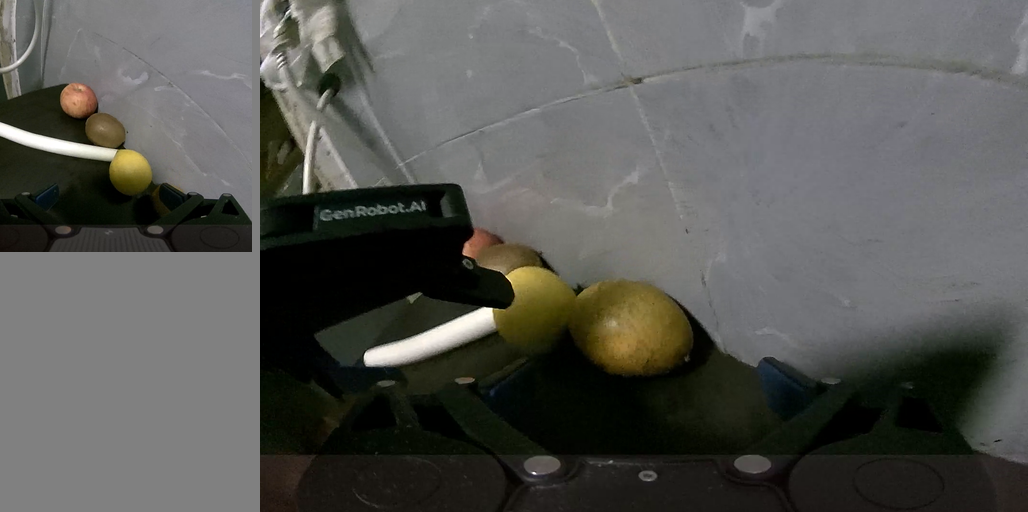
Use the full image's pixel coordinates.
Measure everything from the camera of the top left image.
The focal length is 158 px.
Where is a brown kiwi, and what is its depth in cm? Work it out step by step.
Position in the image: (105, 130)
Opposite edges: (85, 127), (126, 133)
Span in the image = √((126 - 85)² + (133 - 127)²) = 41 px
Physical span ≈ 6.2 cm
Distance from the camera = focal length × physical span / span in the image = 158 × 6.2 / 41 = 23.9 cm
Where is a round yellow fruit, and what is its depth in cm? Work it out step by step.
Position in the image: (130, 172)
Opposite edges: (110, 162), (150, 183)
Span in the image = √((150 - 110)² + (183 - 162)²) = 45 px
Physical span ≈ 5.8 cm
Distance from the camera = focal length × physical span / span in the image = 158 × 5.8 / 45 = 20.4 cm
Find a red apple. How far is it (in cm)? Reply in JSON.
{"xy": [77, 100], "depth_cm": 24.2}
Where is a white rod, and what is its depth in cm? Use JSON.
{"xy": [52, 143], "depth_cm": 21.1}
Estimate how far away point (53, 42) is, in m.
0.337
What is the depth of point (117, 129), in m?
0.228
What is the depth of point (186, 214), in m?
0.073
